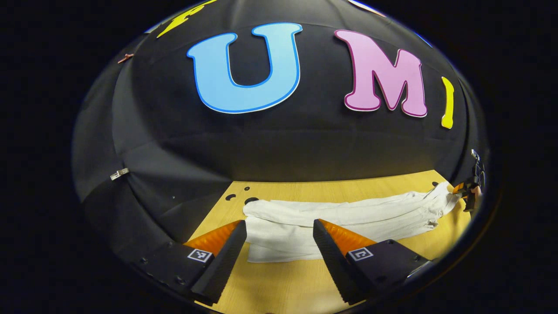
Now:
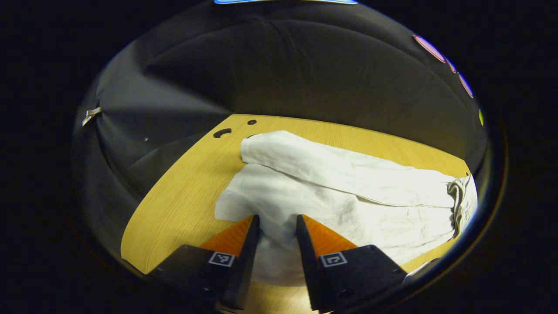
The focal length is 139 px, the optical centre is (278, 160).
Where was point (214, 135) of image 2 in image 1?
[226, 198]
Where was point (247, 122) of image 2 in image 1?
[244, 188]
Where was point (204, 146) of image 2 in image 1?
[221, 206]
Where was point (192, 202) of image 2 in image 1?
hidden
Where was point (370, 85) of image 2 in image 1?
[310, 161]
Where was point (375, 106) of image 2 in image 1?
[318, 170]
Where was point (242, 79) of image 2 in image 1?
[236, 165]
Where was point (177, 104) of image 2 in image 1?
[194, 175]
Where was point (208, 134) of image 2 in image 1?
[221, 198]
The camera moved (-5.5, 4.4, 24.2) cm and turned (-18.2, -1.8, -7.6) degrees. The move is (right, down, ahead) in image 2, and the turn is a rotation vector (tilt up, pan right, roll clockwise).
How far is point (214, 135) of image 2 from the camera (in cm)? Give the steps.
Same point in image 1: (226, 198)
Lens distortion: too large to triangulate
Depth by eye ≈ 29.1 cm
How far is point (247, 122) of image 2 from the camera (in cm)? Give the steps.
Same point in image 1: (244, 188)
Lens distortion: too large to triangulate
Depth by eye ≈ 33.3 cm
